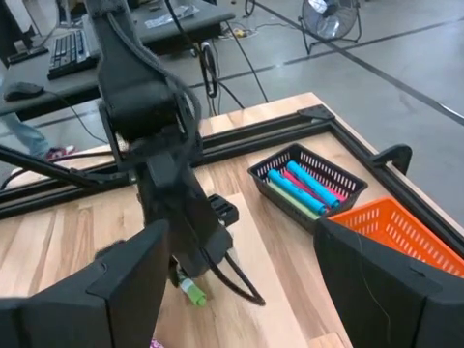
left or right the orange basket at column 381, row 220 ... right
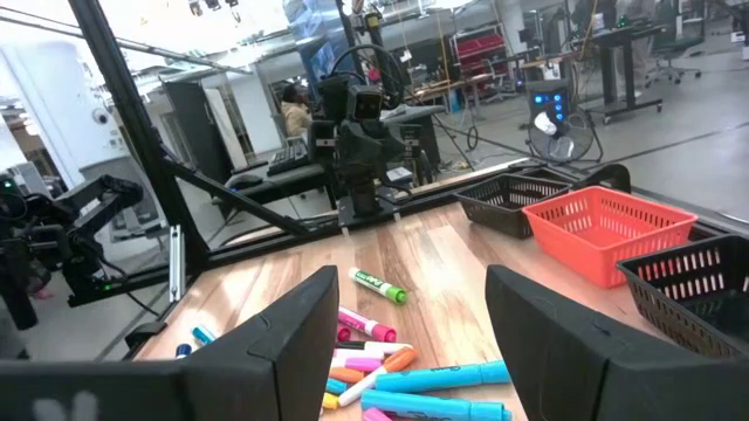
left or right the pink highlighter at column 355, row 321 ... left
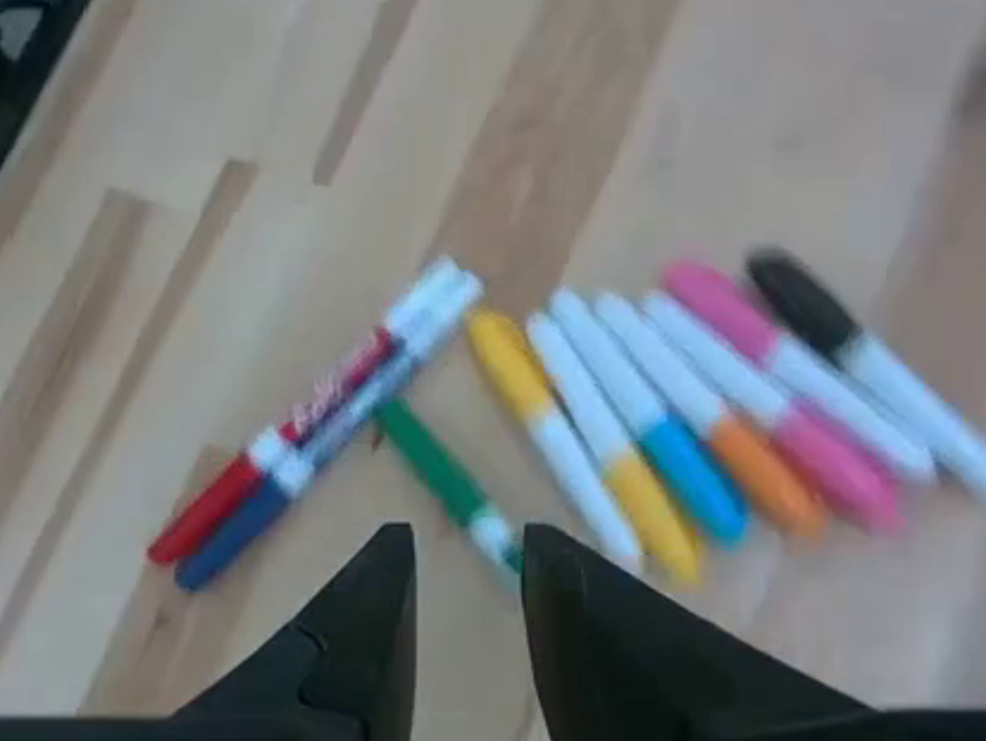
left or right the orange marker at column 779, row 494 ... right
